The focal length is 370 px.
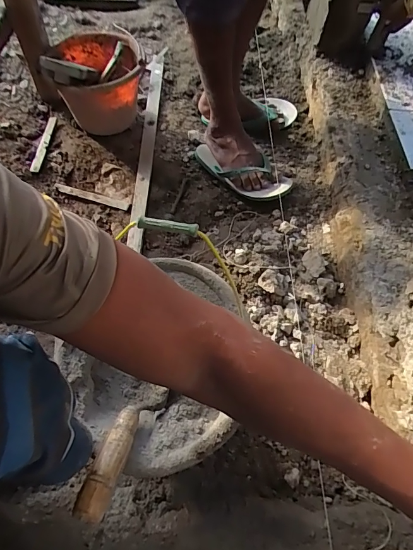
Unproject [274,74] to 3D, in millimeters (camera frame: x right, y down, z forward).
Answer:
(222, -656, 1221)

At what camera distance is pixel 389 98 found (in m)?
0.957

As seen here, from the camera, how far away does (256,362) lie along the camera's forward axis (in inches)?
11.88

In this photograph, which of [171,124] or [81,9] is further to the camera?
[81,9]

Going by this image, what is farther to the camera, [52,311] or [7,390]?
[7,390]

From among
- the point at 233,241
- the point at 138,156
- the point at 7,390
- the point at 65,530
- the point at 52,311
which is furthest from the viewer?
the point at 138,156

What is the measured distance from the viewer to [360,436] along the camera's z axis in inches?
12.23

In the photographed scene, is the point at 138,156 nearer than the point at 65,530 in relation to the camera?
No

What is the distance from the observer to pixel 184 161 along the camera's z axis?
39.19 inches

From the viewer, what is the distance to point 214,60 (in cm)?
81.6

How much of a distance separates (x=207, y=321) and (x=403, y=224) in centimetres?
68.0

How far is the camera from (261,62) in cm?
119.8

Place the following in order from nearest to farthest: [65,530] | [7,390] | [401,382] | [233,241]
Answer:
[7,390]
[65,530]
[401,382]
[233,241]

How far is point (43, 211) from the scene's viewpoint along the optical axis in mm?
264

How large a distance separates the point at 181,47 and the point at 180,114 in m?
0.330

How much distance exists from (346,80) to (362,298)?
2.168 ft

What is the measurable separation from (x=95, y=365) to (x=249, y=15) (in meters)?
0.949

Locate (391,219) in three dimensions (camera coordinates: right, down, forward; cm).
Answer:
(40.6, -12.1, 81.9)

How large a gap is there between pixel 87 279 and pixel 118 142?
0.827m

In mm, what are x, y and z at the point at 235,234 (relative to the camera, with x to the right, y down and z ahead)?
(69, -96, 891)

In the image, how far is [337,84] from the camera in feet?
3.371

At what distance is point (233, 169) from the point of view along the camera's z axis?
3.092 feet

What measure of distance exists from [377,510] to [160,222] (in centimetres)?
56.7
